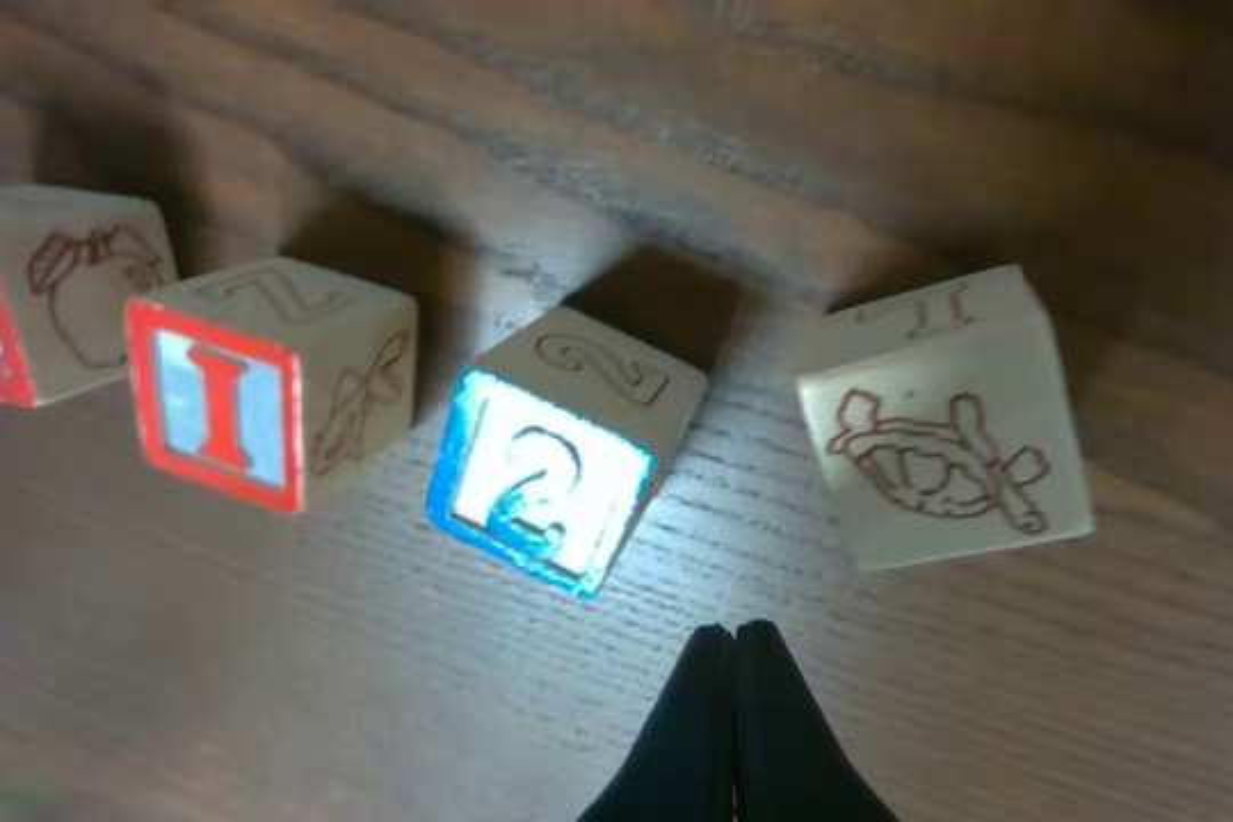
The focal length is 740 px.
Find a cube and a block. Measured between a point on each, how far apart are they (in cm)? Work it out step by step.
Cube: pixel (576, 400), depth ~ 10.2 cm
Block: pixel (270, 343), depth ~ 10.6 cm
Difference across the image ~ 4.6 cm
Depth difference = 10.6 - 10.2 = 0.4 cm
Total distance = sqrt(difference across the image**2 + depth difference**2) = sqrt(4.6**2 + 0.4**2) = 4.6 cm
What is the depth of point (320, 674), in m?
0.18
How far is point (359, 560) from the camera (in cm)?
16.2
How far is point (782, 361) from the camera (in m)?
0.12
